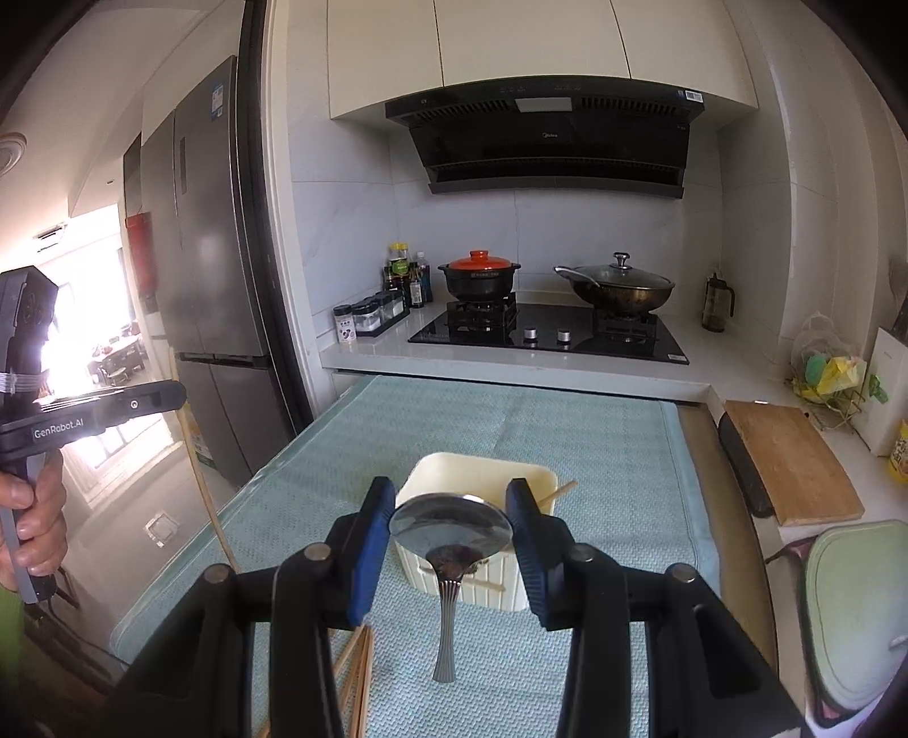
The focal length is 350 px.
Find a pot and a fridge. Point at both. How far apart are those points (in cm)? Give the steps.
Pot: pixel (483, 277), depth ≈ 95.2 cm
Fridge: pixel (219, 298), depth ≈ 95.5 cm
Gap across the image ≈ 86.7 cm
Depth gap = 95.5 - 95.2 = 0.3 cm
Total distance = √(gap across the image² + depth gap²) = √(86.7² + 0.3²) = 86.7 cm
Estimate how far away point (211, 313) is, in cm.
100.7
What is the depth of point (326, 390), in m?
1.006
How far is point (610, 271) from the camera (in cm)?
83.3
